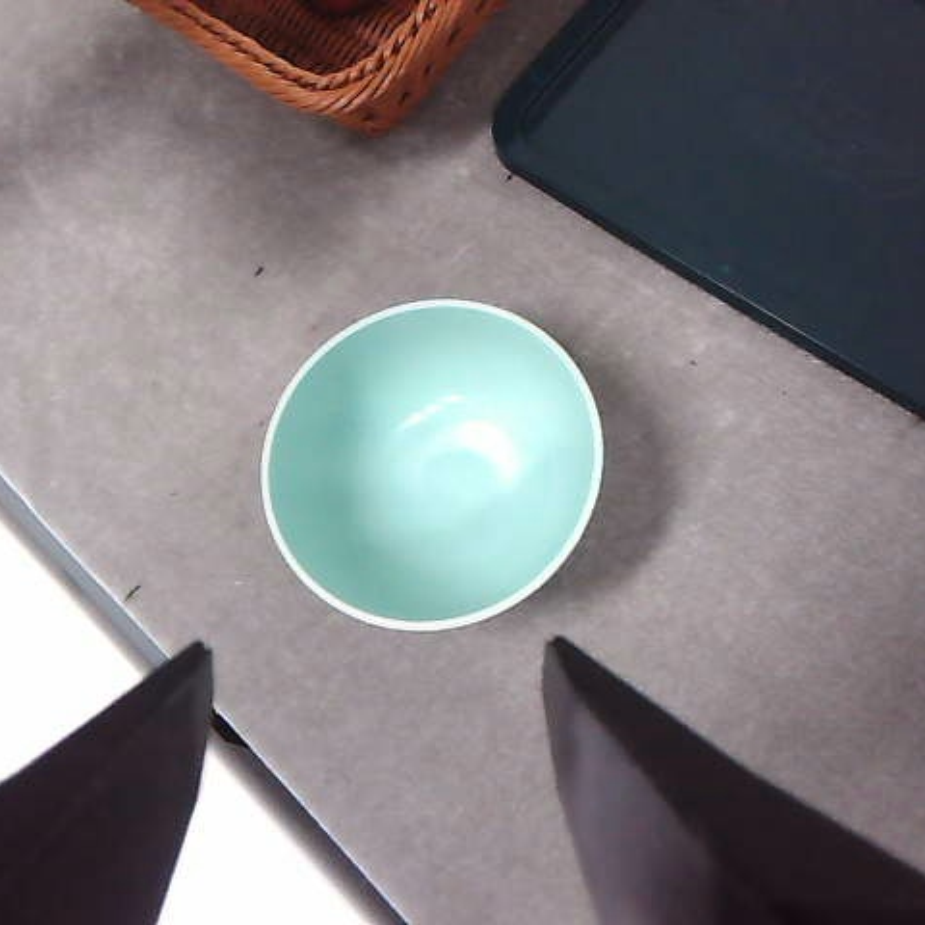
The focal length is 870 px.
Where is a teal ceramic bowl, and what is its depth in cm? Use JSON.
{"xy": [432, 461], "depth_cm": 35.8}
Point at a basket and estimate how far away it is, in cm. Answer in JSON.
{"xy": [361, 68], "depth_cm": 35.0}
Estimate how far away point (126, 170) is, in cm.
45.4
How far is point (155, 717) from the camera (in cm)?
9.8
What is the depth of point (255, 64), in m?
0.370
